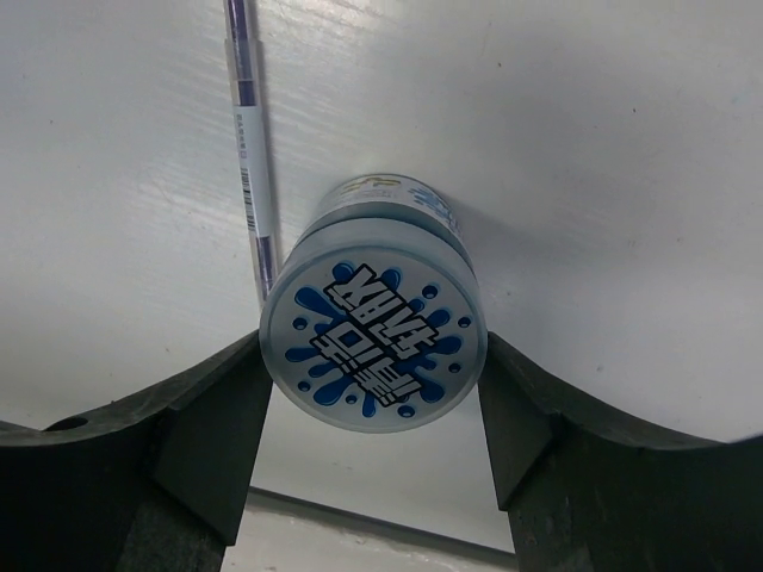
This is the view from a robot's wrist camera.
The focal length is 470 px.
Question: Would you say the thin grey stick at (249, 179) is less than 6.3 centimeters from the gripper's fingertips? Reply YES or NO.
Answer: NO

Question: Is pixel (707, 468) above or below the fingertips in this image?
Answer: below

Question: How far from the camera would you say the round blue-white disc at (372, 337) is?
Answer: 12.8 centimeters

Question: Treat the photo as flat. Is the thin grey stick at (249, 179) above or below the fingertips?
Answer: above

